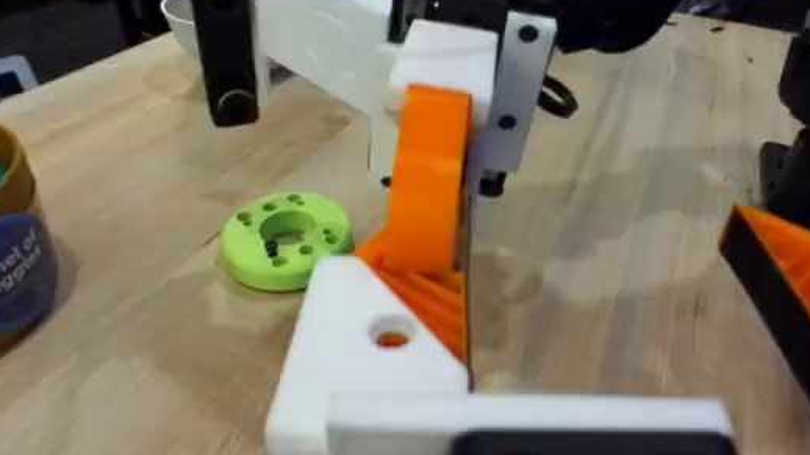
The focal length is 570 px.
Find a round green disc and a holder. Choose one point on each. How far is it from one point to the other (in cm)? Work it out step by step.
Round green disc: at (288, 238), depth ≈ 41.4 cm
Holder: at (249, 254), depth ≈ 37.6 cm
Difference in the image plane ≈ 1.6 cm
Depth difference = 41.4 - 37.6 = 3.8 cm
Distance = sqrt(difference in the image plane^2 + depth difference^2) = sqrt(1.6^2 + 3.8^2) = 4.1 cm
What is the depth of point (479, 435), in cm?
11.6
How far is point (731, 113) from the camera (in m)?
0.63
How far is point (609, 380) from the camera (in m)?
0.34
